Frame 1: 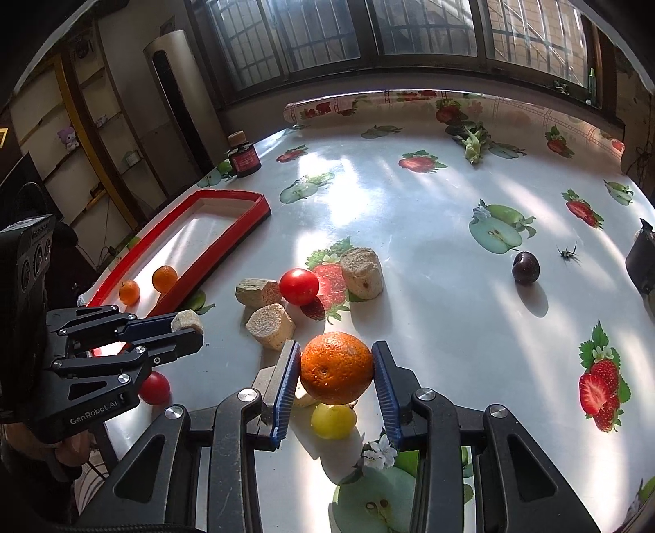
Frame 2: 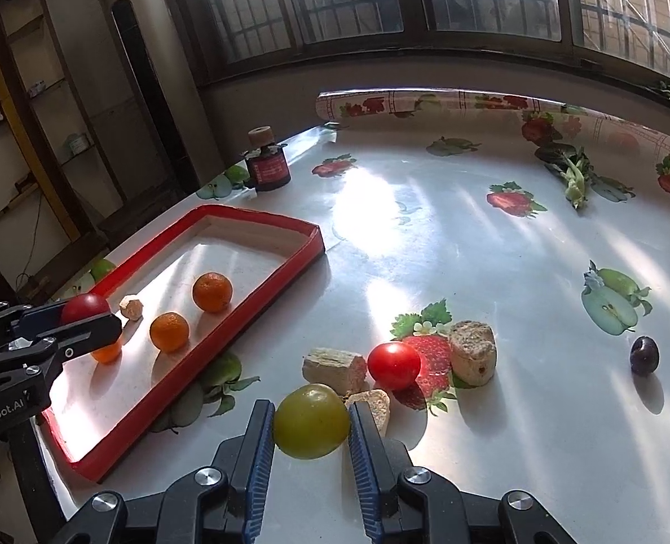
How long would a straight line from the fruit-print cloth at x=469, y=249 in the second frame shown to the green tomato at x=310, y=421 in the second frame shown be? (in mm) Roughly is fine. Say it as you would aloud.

two hundred sixty-two millimetres

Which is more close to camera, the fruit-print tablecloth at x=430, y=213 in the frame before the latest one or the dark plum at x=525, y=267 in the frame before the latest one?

the dark plum

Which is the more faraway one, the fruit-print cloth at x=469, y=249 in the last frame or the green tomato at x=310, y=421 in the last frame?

the fruit-print cloth

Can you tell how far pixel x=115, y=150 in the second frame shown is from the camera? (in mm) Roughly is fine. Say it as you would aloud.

one thousand seven hundred eight millimetres

